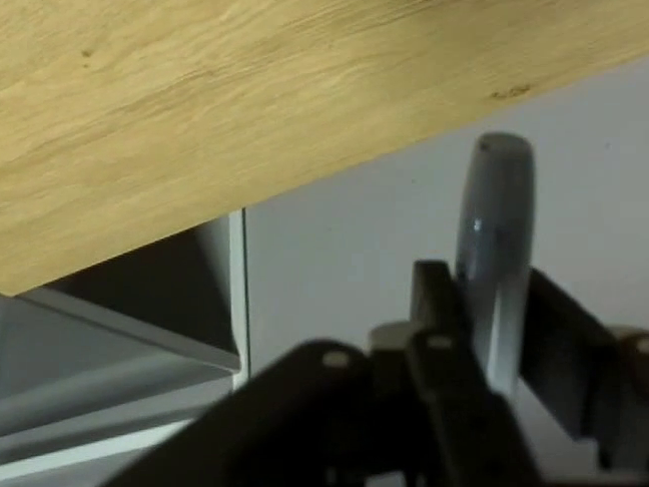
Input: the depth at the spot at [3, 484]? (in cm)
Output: 118.0 centimetres
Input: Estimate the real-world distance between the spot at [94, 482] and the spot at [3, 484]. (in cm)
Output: 21.3 centimetres
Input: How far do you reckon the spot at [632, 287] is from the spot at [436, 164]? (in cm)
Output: 30.4 centimetres
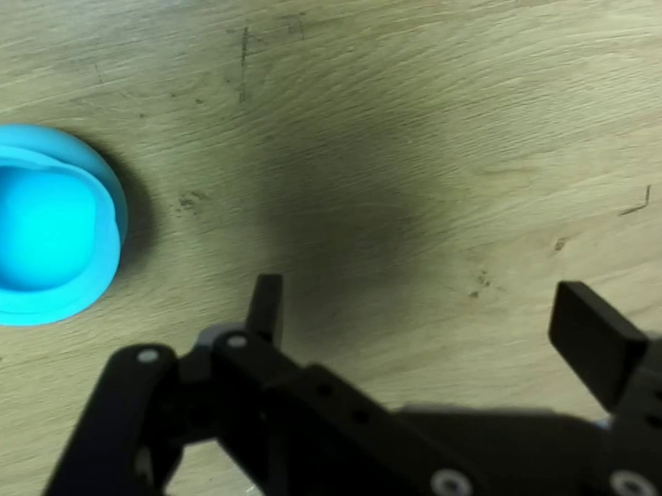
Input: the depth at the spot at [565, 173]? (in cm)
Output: 41.1 centimetres
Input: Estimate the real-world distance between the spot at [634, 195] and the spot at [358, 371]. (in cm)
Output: 28.0 centimetres
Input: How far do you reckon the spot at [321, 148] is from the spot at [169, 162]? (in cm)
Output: 10.2 centimetres
